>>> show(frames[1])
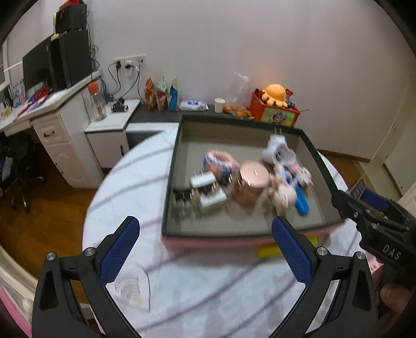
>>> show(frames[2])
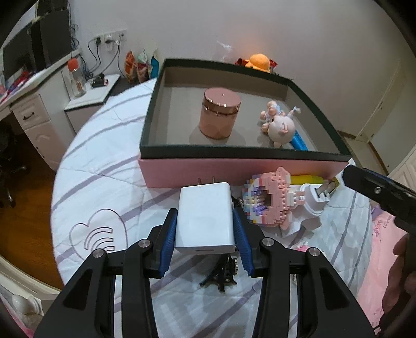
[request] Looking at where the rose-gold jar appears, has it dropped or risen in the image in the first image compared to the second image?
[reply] Dropped
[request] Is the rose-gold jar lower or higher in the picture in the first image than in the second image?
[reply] Lower
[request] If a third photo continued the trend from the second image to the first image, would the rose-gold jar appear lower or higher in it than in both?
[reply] Lower
